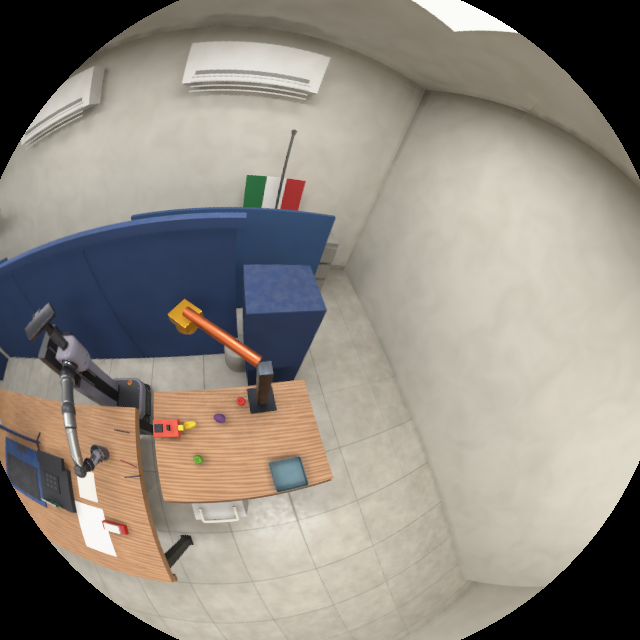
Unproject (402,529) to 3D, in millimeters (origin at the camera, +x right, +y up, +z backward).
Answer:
(863, -2193, -1294)

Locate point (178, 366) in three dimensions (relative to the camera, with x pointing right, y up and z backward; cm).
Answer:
(-146.7, -48.2, -180.8)

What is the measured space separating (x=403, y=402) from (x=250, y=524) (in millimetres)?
2132

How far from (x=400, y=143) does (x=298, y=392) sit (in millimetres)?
3008

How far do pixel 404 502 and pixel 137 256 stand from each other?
3.138 m

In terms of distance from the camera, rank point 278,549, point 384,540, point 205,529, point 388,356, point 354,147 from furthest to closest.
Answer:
point 388,356 → point 354,147 → point 384,540 → point 278,549 → point 205,529

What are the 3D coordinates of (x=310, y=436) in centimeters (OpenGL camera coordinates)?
(-5.6, -69.1, -112.0)

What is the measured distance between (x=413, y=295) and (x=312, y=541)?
270.7cm

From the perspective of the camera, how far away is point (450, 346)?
173.5 centimetres

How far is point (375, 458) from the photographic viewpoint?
5.903 ft

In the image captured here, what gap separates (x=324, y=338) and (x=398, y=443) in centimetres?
154.0

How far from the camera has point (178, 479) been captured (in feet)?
2.366

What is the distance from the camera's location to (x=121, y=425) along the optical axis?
29.82 inches

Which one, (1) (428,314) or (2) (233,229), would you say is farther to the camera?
(1) (428,314)

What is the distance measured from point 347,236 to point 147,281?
270.5cm

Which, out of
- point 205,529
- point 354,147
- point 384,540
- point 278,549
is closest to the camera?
point 205,529

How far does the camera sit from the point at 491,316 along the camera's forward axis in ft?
4.338

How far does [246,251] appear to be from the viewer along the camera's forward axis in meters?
1.871

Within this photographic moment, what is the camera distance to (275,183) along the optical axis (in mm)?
1904

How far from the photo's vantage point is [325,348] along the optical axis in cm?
248.8

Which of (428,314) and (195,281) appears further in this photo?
(428,314)

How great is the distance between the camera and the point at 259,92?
3.300 feet
